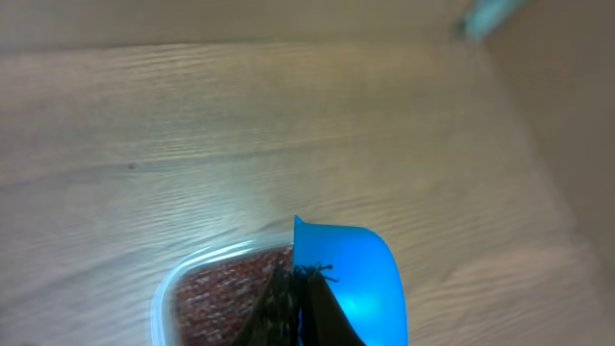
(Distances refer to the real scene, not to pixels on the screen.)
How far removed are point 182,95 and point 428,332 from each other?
1.338ft

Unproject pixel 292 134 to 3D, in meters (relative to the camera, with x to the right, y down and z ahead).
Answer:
(-0.016, -0.048, 0.403)

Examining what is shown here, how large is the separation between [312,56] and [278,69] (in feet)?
0.195

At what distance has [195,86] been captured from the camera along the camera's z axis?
392 mm

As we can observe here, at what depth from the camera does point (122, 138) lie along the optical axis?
348 mm

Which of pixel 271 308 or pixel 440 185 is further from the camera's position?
pixel 440 185

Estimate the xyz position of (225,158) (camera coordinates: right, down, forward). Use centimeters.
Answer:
(-9.5, -1.6, 37.0)

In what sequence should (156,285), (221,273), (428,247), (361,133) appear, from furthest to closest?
(361,133)
(428,247)
(156,285)
(221,273)

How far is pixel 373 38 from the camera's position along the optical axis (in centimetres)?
49.4

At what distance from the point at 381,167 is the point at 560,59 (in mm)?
318

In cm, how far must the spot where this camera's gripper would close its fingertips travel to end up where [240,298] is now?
21.5

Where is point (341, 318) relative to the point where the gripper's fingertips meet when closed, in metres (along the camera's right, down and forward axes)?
(0.008, -0.005, -0.031)

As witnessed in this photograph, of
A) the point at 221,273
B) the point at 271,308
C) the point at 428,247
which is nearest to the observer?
the point at 271,308

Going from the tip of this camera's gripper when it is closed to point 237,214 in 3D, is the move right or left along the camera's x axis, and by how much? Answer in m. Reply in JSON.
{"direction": "left", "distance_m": 0.076}

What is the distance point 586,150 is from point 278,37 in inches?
18.54

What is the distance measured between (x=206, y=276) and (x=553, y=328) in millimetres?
445

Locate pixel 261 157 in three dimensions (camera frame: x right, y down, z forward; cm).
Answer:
(-5.3, -1.8, 38.2)

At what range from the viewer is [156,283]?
0.310 meters

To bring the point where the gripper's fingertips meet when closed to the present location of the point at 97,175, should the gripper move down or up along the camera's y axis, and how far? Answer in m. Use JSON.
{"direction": "up", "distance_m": 0.031}

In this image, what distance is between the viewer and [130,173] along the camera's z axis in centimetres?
33.8

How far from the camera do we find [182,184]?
1.142 feet

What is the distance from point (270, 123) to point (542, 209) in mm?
423

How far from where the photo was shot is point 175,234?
1.081 feet

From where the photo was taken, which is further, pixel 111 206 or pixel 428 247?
pixel 428 247

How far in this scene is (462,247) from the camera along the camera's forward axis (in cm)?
40.9

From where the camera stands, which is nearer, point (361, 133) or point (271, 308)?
point (271, 308)

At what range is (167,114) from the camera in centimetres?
37.1
